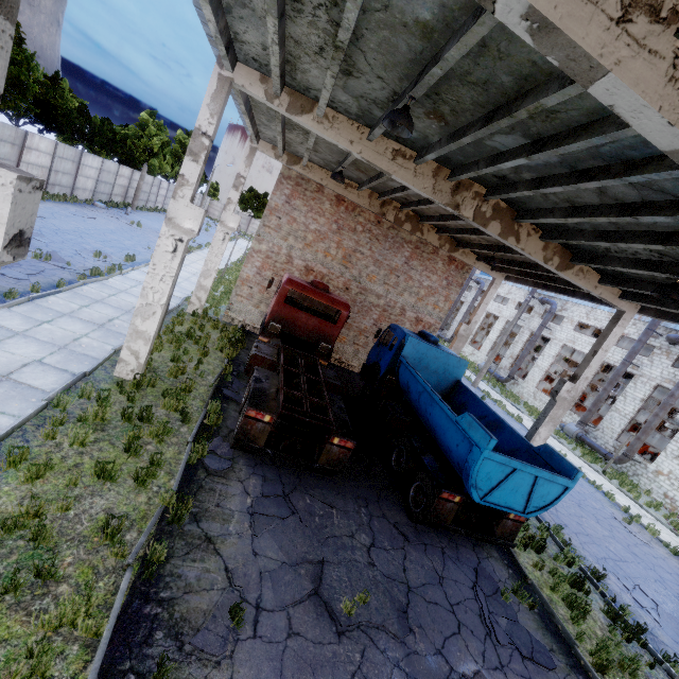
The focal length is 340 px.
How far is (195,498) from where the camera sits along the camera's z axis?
6.59 metres

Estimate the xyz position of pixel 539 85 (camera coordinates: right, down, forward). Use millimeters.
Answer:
(2543, -3231, 4316)

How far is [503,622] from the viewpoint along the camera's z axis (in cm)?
720

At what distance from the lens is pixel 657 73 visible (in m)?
2.82

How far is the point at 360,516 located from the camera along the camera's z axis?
8211 millimetres

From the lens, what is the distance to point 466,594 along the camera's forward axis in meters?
7.44

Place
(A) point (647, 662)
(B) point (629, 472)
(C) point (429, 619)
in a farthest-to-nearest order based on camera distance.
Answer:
(B) point (629, 472), (A) point (647, 662), (C) point (429, 619)

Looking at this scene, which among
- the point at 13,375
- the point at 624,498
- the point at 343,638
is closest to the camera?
the point at 343,638

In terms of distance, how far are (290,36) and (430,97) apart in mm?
2493

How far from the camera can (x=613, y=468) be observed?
25.4m

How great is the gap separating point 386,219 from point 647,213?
35.2ft

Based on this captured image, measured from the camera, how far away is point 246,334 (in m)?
16.2

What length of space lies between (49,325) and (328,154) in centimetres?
1026

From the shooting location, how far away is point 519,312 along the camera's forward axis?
28359 millimetres

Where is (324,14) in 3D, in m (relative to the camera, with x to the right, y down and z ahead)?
(-0.21, -4.47, 4.67)

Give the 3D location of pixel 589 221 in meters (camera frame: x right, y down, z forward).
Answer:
(5.17, -2.45, 7.02)

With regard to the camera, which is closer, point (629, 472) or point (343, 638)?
point (343, 638)

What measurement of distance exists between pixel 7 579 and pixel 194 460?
338 centimetres

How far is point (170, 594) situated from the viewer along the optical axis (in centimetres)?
490

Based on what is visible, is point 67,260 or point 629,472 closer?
point 67,260

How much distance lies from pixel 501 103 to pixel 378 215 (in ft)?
37.2

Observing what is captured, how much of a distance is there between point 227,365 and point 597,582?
526 inches
